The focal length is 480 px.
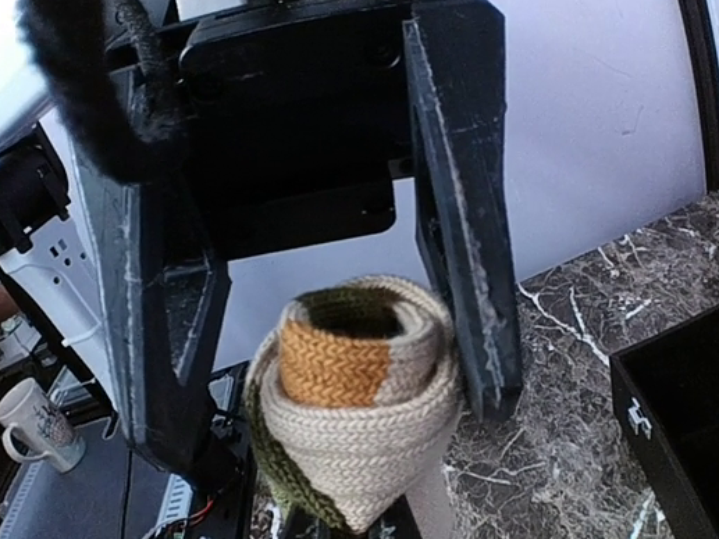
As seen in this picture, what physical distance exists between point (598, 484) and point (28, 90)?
48.5 cm

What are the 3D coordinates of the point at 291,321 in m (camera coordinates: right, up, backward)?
(-0.011, -0.008, -0.074)

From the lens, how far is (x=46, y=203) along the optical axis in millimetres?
321

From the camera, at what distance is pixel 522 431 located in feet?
1.328

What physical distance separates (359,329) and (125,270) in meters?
0.042

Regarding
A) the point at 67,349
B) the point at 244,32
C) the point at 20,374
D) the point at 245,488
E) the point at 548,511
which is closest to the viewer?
the point at 244,32

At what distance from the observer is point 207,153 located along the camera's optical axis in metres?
0.115

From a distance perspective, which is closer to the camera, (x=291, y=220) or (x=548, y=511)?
(x=291, y=220)

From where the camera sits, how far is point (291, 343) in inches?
2.81

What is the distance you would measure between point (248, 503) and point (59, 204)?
34.8 cm

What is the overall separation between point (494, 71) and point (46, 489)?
2.688ft

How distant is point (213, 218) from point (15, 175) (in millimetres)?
278

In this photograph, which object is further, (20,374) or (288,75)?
(20,374)

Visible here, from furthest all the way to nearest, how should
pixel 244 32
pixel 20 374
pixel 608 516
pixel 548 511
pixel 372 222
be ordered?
pixel 20 374 → pixel 548 511 → pixel 608 516 → pixel 372 222 → pixel 244 32

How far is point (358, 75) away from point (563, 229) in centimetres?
58.3

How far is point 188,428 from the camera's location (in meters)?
0.082

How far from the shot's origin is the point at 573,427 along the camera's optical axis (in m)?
0.382

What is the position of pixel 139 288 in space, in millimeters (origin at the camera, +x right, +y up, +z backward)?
(-36, -3, -74)

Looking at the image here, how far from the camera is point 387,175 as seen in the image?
127mm

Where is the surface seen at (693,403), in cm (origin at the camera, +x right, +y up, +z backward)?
(26.3, -10.7, -30.2)

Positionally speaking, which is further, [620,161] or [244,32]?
[620,161]

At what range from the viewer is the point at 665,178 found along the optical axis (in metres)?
0.581

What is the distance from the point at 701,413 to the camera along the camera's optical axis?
29.0cm
